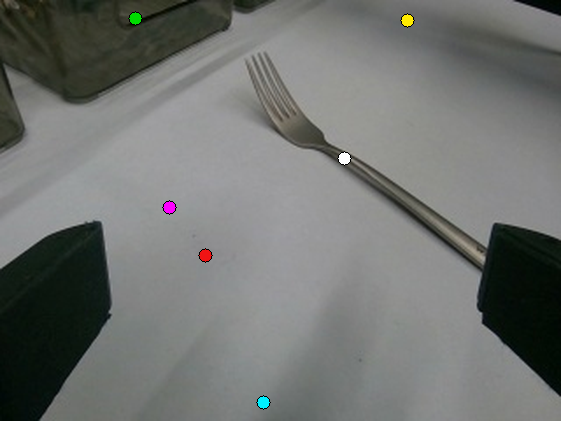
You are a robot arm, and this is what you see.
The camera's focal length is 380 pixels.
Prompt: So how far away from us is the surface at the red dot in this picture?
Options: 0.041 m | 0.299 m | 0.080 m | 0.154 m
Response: 0.154 m

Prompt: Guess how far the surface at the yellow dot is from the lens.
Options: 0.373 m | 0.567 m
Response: 0.373 m

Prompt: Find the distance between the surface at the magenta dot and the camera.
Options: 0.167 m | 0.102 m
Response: 0.167 m

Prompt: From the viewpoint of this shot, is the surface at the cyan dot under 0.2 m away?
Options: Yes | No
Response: Yes

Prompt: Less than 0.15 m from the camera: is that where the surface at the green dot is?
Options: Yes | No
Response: No

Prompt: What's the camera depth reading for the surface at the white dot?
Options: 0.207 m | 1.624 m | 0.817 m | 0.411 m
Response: 0.207 m

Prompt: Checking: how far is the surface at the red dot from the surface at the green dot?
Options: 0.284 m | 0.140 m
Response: 0.140 m

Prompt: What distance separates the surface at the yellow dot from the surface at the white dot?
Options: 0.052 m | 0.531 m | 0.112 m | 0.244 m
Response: 0.244 m

